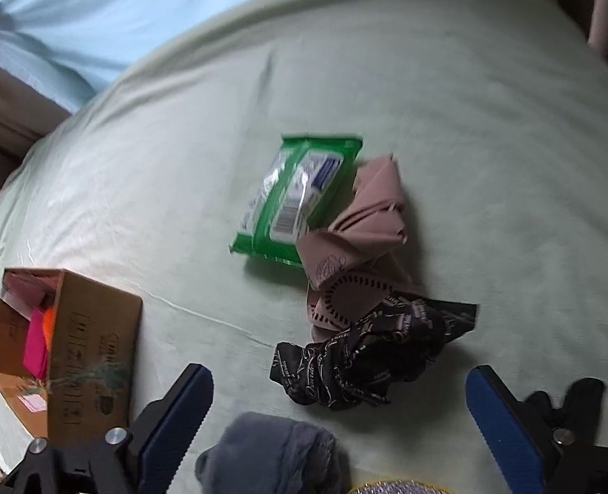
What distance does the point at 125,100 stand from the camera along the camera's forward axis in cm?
51.6

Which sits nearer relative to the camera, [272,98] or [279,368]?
[279,368]

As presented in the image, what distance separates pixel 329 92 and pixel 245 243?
181 mm

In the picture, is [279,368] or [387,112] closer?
[279,368]

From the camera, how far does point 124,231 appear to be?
0.362 m

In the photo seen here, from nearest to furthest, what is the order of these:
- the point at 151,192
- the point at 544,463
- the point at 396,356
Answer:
the point at 544,463
the point at 396,356
the point at 151,192

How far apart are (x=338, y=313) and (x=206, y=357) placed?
0.414 feet

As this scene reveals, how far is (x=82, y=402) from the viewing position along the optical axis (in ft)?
0.690

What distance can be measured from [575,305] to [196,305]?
0.960 feet

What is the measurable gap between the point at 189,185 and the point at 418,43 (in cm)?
29.8

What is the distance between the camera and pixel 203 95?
1.341ft

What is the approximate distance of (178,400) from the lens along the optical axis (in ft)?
0.281

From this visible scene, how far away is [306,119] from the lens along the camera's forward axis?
0.297 meters

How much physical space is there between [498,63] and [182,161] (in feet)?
1.200

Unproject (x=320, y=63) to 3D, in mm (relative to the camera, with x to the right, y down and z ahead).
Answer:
(13, -216, 328)

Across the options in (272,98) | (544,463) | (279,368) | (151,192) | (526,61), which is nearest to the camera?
(544,463)

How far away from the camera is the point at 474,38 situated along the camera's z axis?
258mm

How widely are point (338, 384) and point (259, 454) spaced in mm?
57

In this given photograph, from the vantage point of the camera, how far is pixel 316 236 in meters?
0.178

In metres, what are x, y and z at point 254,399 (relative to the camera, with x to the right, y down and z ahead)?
(-0.038, 0.110, 0.212)

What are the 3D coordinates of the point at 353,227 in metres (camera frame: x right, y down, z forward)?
(0.028, -0.011, 0.182)

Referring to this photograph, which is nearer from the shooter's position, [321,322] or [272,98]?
[321,322]

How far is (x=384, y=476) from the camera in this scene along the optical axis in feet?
0.510
